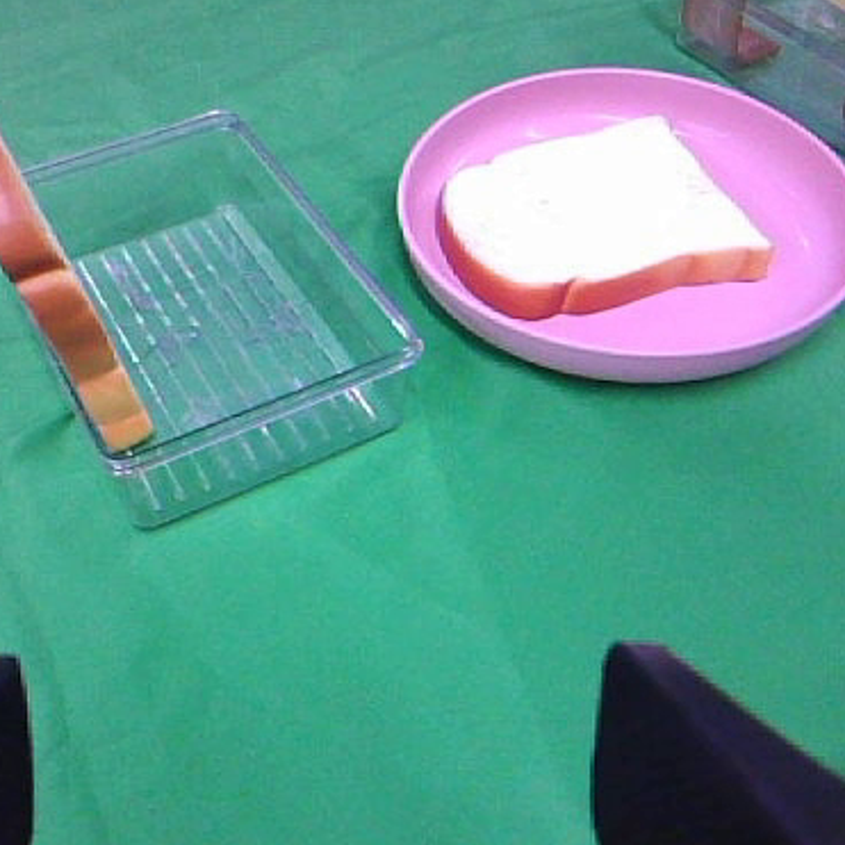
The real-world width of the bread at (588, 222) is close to 0.13 m.
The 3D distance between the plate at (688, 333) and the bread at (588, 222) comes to 0.07 m.
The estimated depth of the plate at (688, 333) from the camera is 0.50 m.
